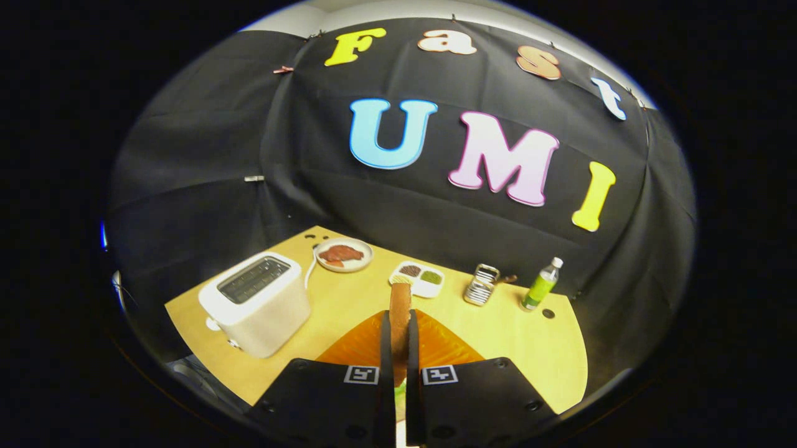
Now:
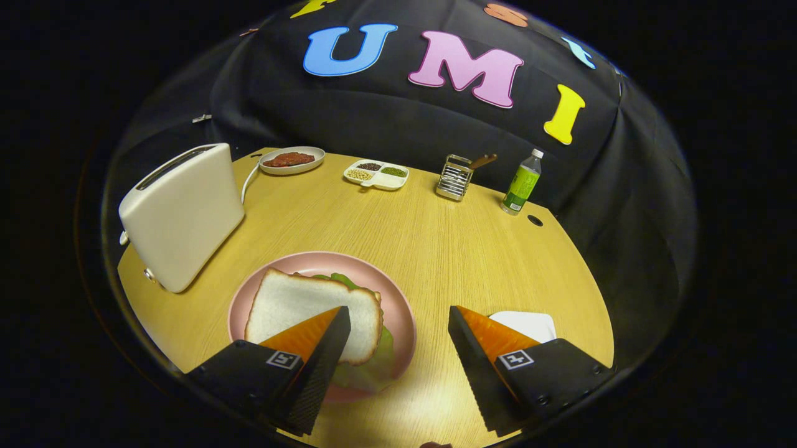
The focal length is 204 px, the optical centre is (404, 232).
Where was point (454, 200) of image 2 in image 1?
[478, 305]
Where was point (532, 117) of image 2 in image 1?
[561, 209]
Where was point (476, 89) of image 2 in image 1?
[510, 189]
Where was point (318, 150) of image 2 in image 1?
[366, 246]
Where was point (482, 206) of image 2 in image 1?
[501, 308]
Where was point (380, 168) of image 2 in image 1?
[419, 272]
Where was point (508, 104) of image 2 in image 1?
[540, 201]
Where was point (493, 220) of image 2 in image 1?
[507, 321]
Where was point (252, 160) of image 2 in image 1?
[307, 243]
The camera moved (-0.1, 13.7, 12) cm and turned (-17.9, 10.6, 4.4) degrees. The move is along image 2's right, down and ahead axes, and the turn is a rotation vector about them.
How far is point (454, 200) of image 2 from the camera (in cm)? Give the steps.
Same point in image 1: (478, 305)
Lens distortion: too large to triangulate
Estimated depth ≈ 49.9 cm
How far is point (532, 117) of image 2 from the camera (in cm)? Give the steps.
Same point in image 1: (561, 209)
Lens distortion: too large to triangulate
Estimated depth ≈ 47.4 cm
